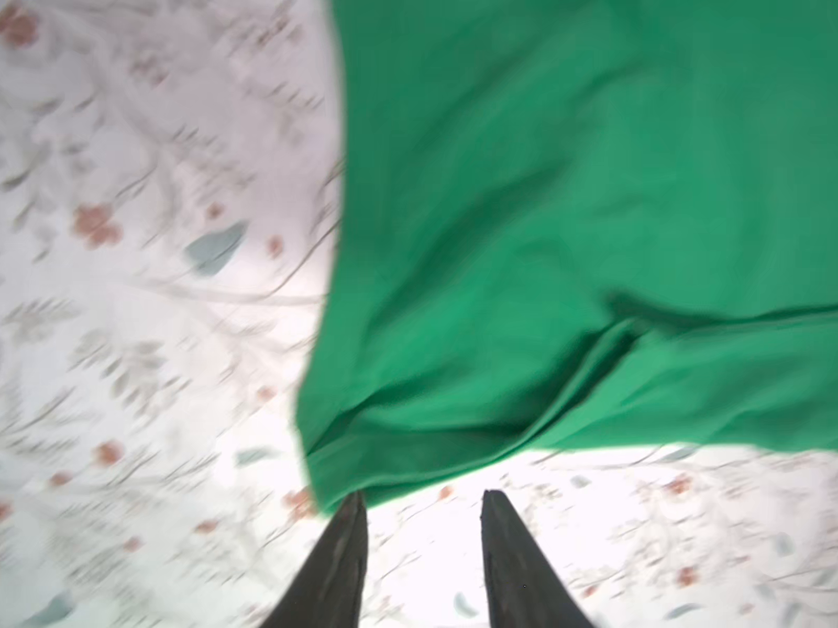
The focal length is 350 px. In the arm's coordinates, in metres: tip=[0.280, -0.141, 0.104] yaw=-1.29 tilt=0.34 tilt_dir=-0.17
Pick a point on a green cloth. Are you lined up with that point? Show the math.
Green cloth: at (652, 240)
Going straight down, the gripper lands at: (403, 381)
Offset right in the picture ≈ 0.137 m
Offset up in the picture ≈ 0.070 m
Picture right, in the arm's axes = (cos(yaw), sin(yaw)) = (cos(-1.29), sin(-1.29)) = (0.277, -0.961)
Picture up, in the arm's axes = (-sin(yaw), cos(yaw)) = (0.961, 0.277)
Move = offset right × picture right + offset up × picture up = 0.137 × (0.277, -0.961) + 0.070 × (0.961, 0.277) = (0.105, -0.112) m
Target = tip + move = (0.280, -0.141) + (0.105, -0.112) = (0.385, -0.253) m
Distance to move = √(0.105² + (-0.112)²) = 0.154 m
Lined up (within 0.02 m)? 0.154 ≥ 0.02, so no
